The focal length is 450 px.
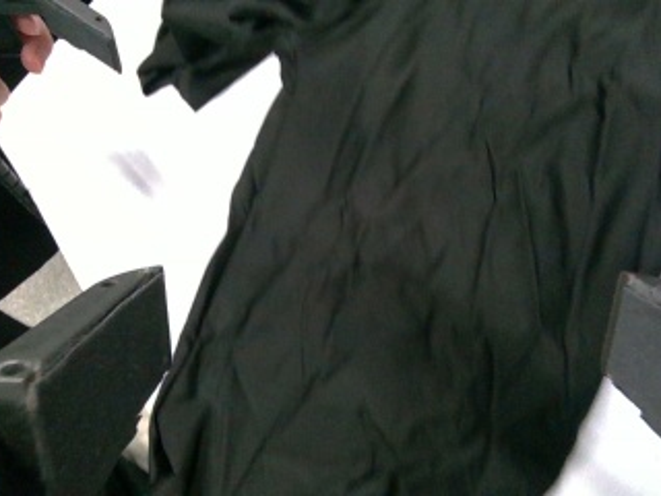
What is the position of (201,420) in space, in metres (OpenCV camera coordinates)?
(-0.057, 0.076, 0.198)

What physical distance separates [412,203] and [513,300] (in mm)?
61

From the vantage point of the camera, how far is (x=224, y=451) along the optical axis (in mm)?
186

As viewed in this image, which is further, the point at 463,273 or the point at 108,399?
the point at 463,273

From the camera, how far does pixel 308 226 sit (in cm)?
21.7

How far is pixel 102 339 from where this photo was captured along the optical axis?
6.9 cm

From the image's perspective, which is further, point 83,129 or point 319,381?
point 83,129

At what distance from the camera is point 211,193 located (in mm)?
263

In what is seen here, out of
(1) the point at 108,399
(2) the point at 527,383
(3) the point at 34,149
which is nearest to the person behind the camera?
(1) the point at 108,399

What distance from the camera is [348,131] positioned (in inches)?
8.97

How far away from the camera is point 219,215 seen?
0.252m

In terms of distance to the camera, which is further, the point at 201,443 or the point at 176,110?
the point at 176,110

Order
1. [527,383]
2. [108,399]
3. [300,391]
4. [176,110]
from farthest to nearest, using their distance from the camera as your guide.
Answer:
[176,110]
[300,391]
[527,383]
[108,399]

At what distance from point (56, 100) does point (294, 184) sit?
324 mm

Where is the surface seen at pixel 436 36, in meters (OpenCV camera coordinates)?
(0.054, -0.107, 0.224)

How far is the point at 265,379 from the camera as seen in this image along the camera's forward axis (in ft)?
0.631

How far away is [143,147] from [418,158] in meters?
0.210

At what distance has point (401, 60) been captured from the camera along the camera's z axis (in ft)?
0.750

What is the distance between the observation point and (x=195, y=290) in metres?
0.237

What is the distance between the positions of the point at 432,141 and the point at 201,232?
0.444ft

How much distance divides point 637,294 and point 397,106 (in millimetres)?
161

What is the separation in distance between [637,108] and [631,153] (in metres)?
0.020

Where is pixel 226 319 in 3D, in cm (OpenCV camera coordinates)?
(-5.0, 3.4, 21.7)
